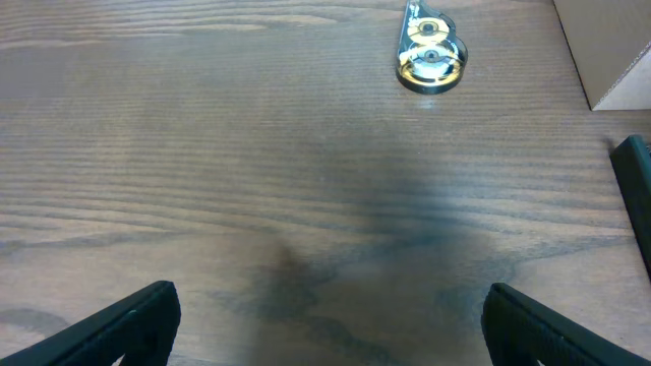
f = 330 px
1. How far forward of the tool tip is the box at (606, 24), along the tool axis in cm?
13.5cm
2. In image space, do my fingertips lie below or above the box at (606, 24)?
below
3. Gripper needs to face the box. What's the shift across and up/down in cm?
right 15.7cm and up 7.1cm
